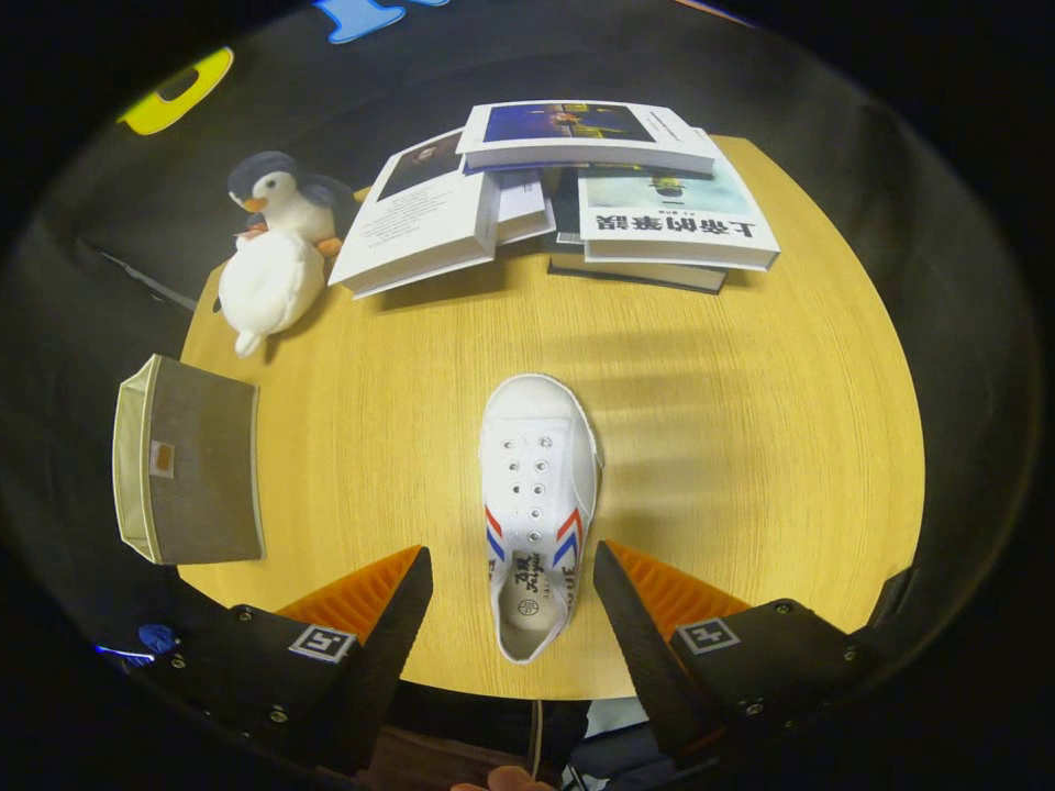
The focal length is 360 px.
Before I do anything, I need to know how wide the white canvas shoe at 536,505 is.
75 mm

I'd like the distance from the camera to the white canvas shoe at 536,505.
232 mm

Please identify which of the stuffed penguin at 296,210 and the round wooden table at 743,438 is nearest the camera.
The round wooden table

